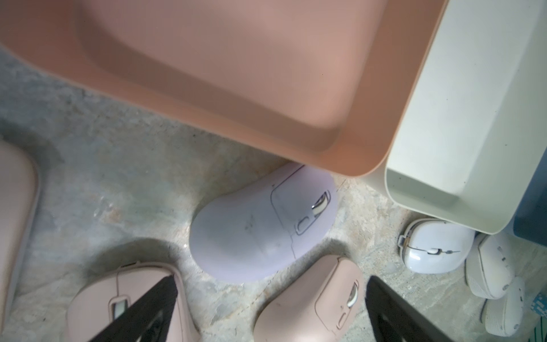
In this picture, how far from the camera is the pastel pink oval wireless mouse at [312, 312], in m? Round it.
Approx. 0.15 metres
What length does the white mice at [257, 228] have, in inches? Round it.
Approx. 4 inches
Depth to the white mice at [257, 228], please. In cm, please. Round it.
Approx. 11 centimetres
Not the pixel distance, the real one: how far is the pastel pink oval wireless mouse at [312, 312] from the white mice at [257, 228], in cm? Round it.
Approx. 9 centimetres
